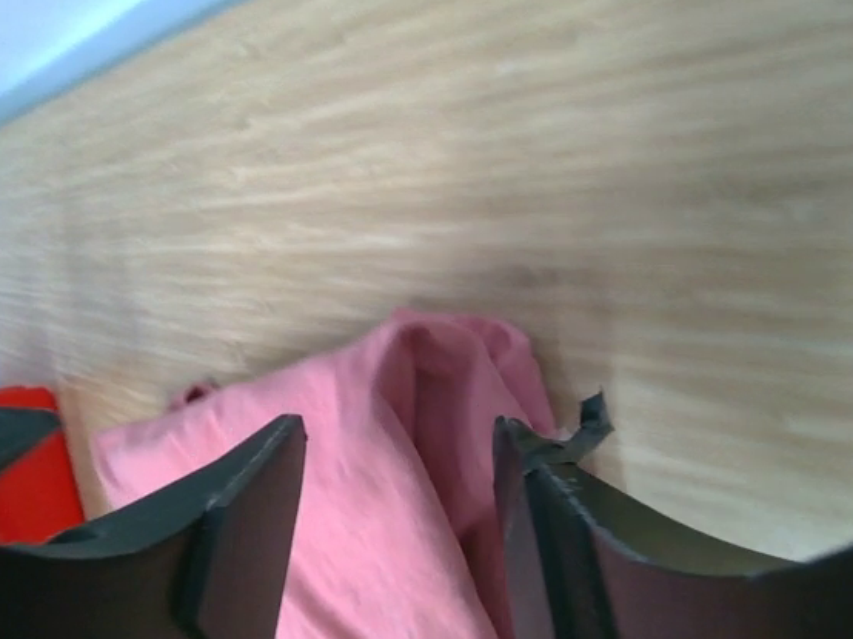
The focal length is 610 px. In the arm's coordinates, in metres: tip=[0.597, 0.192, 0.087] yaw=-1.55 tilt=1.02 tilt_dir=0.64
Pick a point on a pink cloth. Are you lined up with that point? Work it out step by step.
Pink cloth: at (393, 638)
Where the gripper would land if lowered straight down: (504, 404)
Error right in the picture ~ -0.030 m
Error up in the picture ~ -0.080 m
Picture right, in the arm's axes = (cos(yaw), sin(yaw)) = (cos(-1.55), sin(-1.55)) = (0.021, -1.000)
Picture up, in the arm's axes = (-sin(yaw), cos(yaw)) = (1.000, 0.021)
Move = error right * picture right + error up * picture up = -0.030 * (0.021, -1.000) + (-0.080) * (1.000, 0.021) = (-0.081, 0.028) m
New position = tip + move = (0.597, 0.192) + (-0.081, 0.028) = (0.516, 0.220) m
Length of the move = sqrt((-0.081)**2 + 0.028**2) = 0.086 m
Lined up (within 0.02 m)? 0.086 >= 0.02, so no
